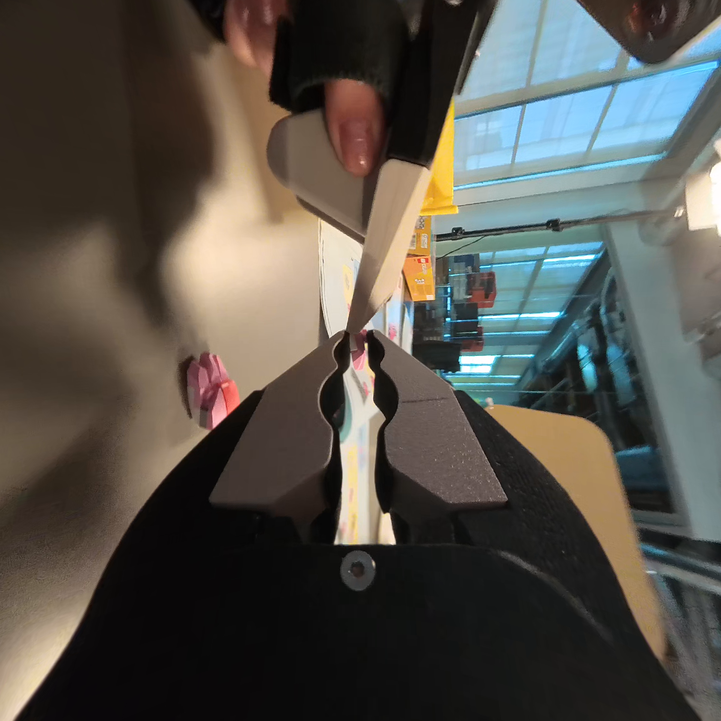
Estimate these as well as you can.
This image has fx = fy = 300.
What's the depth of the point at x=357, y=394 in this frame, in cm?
25 centimetres
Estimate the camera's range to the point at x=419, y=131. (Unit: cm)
9 centimetres
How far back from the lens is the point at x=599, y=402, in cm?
411 centimetres
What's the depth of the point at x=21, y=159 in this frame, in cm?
7 centimetres
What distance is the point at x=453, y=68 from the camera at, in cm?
8 centimetres
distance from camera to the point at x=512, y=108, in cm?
267 centimetres
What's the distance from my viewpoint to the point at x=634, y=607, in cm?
42 centimetres
